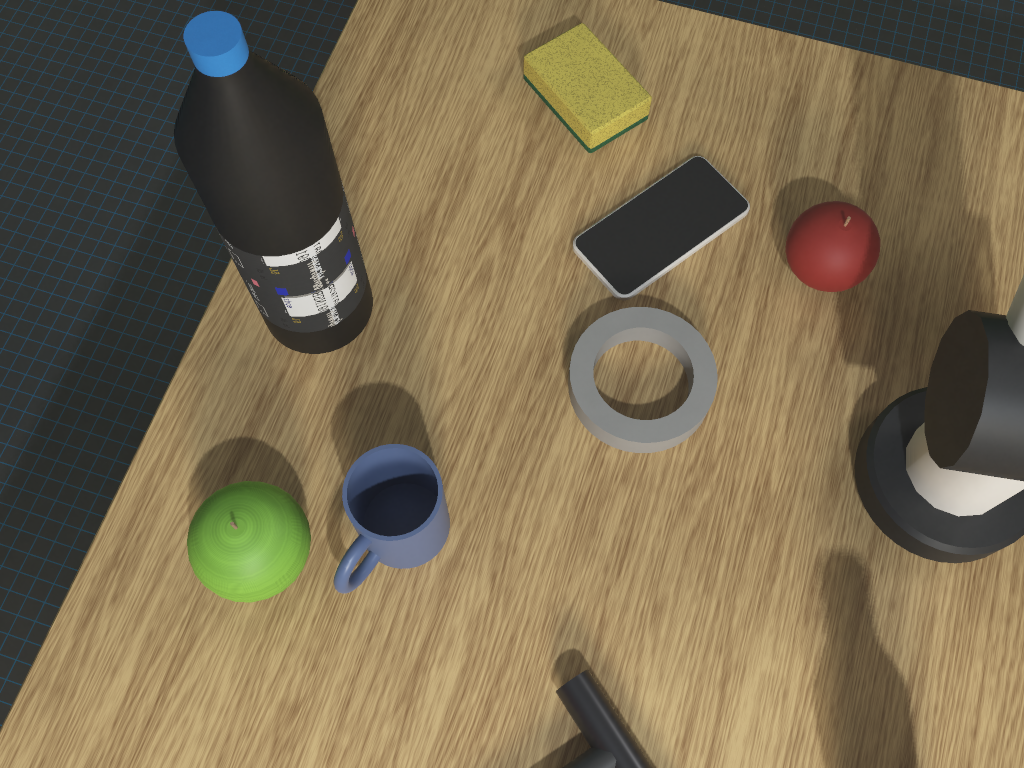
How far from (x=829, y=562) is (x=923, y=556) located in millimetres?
67

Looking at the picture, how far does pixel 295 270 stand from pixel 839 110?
507 millimetres

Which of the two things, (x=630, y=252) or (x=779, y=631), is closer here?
(x=779, y=631)

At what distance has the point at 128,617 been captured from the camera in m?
0.72

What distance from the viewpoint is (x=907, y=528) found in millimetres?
711

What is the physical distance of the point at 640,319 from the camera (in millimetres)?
782

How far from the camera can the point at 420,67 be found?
903mm

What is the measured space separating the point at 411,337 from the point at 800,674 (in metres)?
0.38

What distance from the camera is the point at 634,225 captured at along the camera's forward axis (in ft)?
2.73

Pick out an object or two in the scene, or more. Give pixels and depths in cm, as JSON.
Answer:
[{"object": "sponge", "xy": [586, 87], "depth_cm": 85.8}, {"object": "bottle", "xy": [272, 188], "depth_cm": 58.7}]

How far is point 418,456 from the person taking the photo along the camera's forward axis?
0.68 meters

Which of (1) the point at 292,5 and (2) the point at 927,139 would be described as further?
(1) the point at 292,5

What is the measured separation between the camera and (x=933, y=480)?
0.69 m

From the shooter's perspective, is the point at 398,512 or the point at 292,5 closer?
the point at 398,512

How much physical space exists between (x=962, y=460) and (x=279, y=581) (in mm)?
437

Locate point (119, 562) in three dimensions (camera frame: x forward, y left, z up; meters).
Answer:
(0.734, 0.285, -0.129)

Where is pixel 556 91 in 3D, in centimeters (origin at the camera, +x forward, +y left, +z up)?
(85.7, -3.8, 24.7)

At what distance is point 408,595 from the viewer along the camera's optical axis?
725 mm
